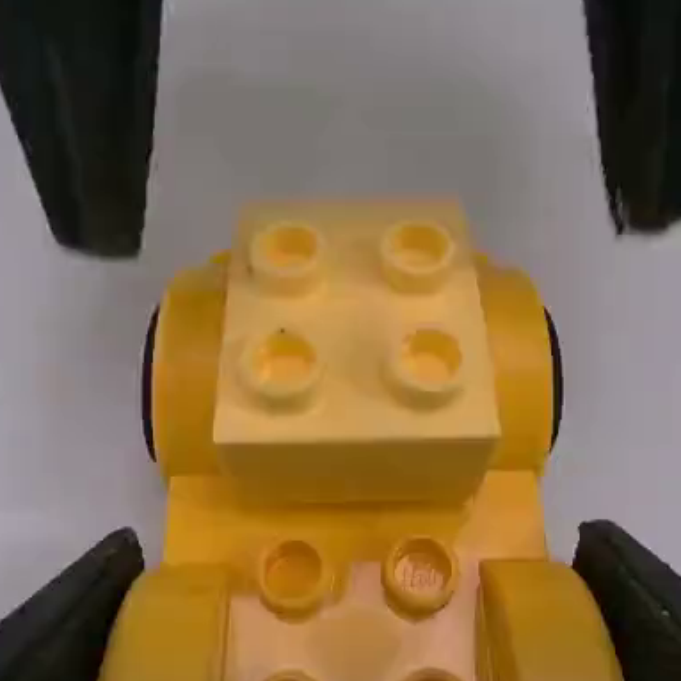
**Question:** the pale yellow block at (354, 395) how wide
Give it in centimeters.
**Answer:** 3.2 cm

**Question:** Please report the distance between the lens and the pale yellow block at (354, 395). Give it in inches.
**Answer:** 3.2 in

